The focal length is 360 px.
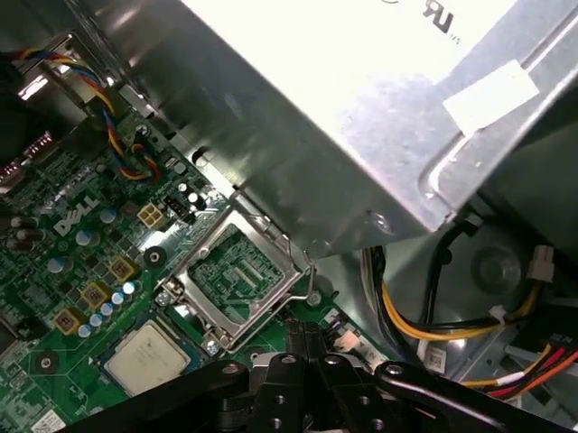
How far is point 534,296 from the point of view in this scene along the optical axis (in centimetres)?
19.8

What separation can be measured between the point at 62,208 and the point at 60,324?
61mm

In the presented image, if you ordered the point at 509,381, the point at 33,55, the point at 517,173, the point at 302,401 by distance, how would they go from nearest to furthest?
1. the point at 302,401
2. the point at 33,55
3. the point at 509,381
4. the point at 517,173

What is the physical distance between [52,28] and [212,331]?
0.16 metres

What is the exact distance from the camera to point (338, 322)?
0.19m

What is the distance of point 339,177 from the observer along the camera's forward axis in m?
0.07

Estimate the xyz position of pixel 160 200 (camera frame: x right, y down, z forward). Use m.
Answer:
(-0.070, -0.012, 0.196)

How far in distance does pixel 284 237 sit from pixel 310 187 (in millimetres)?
100

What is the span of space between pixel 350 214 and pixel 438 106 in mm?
30

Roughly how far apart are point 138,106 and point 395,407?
20.2 cm

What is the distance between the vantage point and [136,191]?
19.7 cm

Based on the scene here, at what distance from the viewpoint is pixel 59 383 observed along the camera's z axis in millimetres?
182

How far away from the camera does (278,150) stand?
3.35 inches

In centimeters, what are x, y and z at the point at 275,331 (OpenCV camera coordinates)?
(-0.6, 5.8, 19.1)

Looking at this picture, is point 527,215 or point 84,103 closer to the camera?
point 84,103

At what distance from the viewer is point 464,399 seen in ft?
0.29

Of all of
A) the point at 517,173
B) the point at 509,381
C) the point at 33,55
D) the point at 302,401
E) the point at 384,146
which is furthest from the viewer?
the point at 517,173

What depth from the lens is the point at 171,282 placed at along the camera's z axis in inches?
7.31

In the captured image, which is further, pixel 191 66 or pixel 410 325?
pixel 410 325

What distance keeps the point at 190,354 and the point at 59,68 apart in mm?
156

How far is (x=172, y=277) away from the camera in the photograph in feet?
0.61

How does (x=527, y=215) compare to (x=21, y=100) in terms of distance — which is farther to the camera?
(x=527, y=215)

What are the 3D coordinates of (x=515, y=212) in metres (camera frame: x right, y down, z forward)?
(0.131, -0.006, 0.203)
